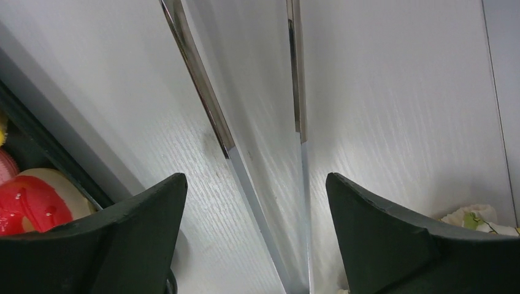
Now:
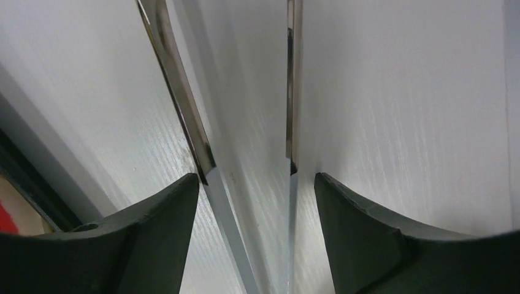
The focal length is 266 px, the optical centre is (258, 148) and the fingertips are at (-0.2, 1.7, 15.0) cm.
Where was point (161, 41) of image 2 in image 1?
[178, 38]
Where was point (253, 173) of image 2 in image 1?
[268, 149]
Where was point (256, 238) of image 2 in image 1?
[275, 211]
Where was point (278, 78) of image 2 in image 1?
[283, 64]
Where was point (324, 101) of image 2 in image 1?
[324, 81]
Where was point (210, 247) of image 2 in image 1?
[235, 222]
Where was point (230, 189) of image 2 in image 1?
[248, 166]
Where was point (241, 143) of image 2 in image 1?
[255, 121]
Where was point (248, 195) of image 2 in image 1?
[264, 170]
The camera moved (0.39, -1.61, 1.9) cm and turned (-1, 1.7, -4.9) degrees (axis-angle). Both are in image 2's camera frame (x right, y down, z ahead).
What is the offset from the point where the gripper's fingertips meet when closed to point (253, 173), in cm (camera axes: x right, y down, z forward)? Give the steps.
Match in image 1: (268, 149)
Lens distortion: small
Corrected for the turn = (268, 149) rotated by (1, -1.7, 4.9) degrees = (260, 145)
Parallax in y = 145 − 173 = -28 px
Pixels from centre = 145 − 148 = -3 px
Depth = (focal length × move down − pixels from centre × move ahead) / parallax = (266 × (-1.61) − (-3) × 1.9) / (-28) = (-428.26 − (-5.7)) / (-28) = -422.56 / (-28) = 15.1 cm
Right of the camera = (x − centre x) × depth / focal length = (253 − 258) × 15.1 / 266 = -0.3 cm
Down from the camera = (y − centre y) × depth / focal length = (173 − 148) × 15.1 / 266 = 1.4 cm
Offset = (right, down, depth) − fingertips = (-0.3, 1.4, 15.1) − (-0.2, 1.7, 15.0) = (-0.1, -0.3, 0.1) cm
Between the fingers? yes
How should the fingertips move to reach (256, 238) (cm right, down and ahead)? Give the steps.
Match in image 1: (275, 211)
Lens distortion: small
Corrected for the turn = (275, 211) rotated by (1, -1.7, 4.9) degrees = (262, 207)
Parallax in y = 207 − 238 = -31 px
Pixels from centre = 207 − 148 = 59 px
Depth = (focal length × move down − pixels from centre × move ahead) / parallax = (266 × (-1.61) − 59 × 1.9) / (-31) = (-428.26 − 112.1) / (-31) = -540.36 / (-31) = 17.4 cm
Right of the camera = (x − centre x) × depth / focal length = (256 − 258) × 17.4 / 266 = -0.1 cm
Down from the camera = (y − centre y) × depth / focal length = (238 − 148) × 17.4 / 266 = 5.9 cm
Offset = (right, down, depth) − fingertips = (-0.1, 5.9, 17.4) − (-0.2, 1.7, 15.0) = (0.1, 4.2, 2.4) cm
Between the fingers? no
